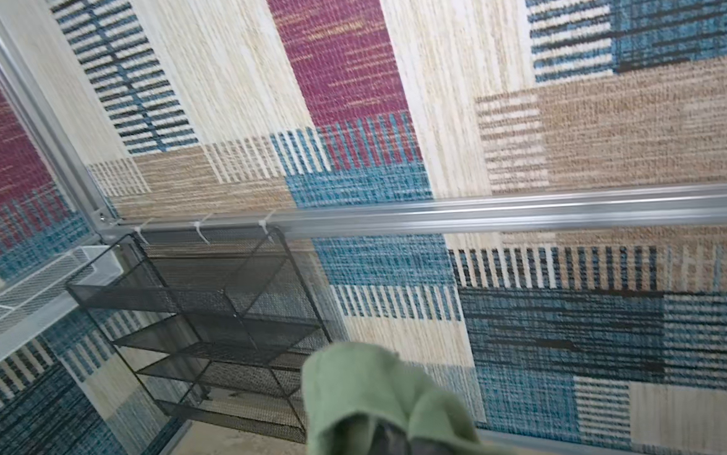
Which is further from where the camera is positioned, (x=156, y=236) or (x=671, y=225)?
(x=156, y=236)

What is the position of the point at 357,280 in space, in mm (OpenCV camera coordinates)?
(-7, 74, 667)

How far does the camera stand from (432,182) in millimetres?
505

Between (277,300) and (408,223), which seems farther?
(277,300)

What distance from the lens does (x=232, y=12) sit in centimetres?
48.4

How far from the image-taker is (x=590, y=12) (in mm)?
338

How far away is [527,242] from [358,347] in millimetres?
450

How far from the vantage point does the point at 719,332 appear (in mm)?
459

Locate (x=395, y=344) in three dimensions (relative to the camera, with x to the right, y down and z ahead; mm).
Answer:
(56, 176, 704)

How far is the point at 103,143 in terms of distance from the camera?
0.721m

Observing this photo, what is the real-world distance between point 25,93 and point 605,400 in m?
0.983

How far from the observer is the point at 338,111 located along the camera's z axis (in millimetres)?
503

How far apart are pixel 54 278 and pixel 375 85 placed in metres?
0.607

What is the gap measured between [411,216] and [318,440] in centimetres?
42.0

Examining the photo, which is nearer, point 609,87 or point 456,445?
point 456,445

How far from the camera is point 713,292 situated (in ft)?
1.437

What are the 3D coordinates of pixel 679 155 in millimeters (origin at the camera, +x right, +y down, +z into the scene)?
(308, -66, 372)

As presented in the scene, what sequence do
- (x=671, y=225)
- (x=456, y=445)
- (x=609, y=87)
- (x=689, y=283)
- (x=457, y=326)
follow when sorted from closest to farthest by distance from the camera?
(x=456, y=445), (x=609, y=87), (x=671, y=225), (x=689, y=283), (x=457, y=326)

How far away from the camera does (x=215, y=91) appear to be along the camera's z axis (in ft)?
1.845

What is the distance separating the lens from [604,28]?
339 millimetres

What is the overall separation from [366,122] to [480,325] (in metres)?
0.320

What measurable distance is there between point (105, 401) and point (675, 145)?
982 millimetres

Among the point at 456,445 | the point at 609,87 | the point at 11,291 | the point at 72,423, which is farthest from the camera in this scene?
the point at 72,423
